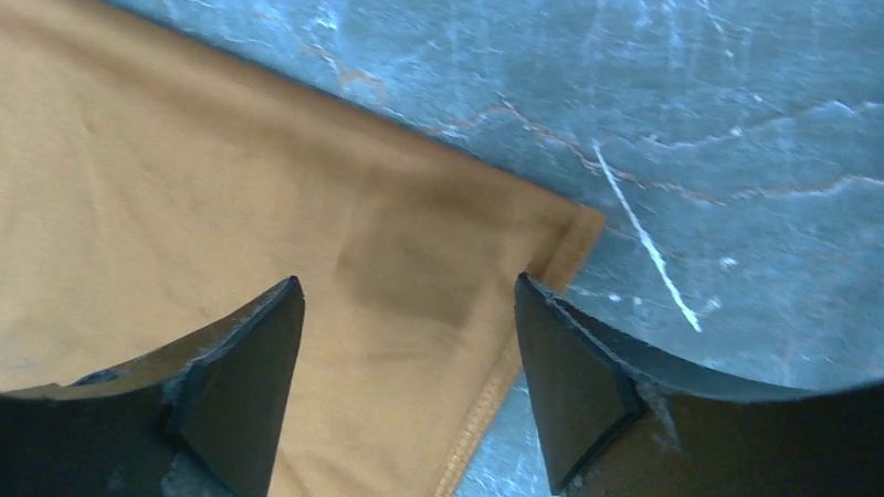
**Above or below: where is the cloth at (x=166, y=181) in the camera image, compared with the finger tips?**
The cloth at (x=166, y=181) appears above the finger tips in the camera image.

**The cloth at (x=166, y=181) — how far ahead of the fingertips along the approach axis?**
Approximately 1.8 inches.

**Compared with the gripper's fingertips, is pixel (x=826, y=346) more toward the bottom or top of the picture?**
Pixel (x=826, y=346) is closer to the bottom edge than the gripper's fingertips.

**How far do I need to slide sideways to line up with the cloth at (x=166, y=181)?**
From here, 3.6 inches left.

